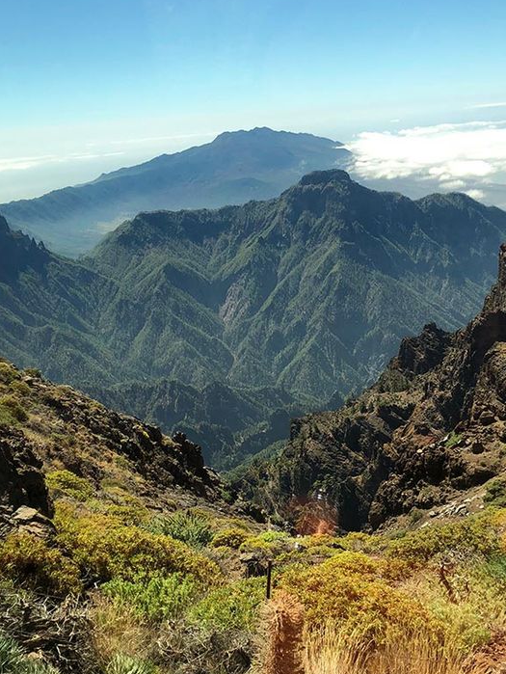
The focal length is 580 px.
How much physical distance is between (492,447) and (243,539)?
1883cm

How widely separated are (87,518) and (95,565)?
4.01 metres

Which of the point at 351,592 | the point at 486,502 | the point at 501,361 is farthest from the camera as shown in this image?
the point at 501,361

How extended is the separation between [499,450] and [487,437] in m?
2.82

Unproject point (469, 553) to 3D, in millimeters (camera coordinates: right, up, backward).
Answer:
(4216, -4233, -10868)

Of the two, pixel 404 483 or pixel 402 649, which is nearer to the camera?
pixel 402 649

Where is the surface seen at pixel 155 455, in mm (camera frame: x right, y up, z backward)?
(-5882, -7265, -34953)

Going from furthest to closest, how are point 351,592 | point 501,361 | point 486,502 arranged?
1. point 501,361
2. point 486,502
3. point 351,592

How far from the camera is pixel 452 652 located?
5850mm

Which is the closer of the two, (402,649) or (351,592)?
(402,649)

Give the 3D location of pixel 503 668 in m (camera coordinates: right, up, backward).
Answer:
(2.62, -3.47, -5.75)

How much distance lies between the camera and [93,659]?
19.0 ft

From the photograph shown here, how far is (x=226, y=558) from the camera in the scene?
1345cm

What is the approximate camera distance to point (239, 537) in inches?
717

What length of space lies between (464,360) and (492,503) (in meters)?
44.8

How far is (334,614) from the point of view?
6.50 m

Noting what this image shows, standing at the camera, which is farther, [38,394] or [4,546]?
[38,394]

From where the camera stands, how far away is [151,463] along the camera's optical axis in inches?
1320

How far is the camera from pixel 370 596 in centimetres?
689

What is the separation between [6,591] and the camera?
685 centimetres

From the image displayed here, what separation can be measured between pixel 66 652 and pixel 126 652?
0.62 metres

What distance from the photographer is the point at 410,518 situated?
30.0 metres

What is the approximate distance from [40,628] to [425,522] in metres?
24.2
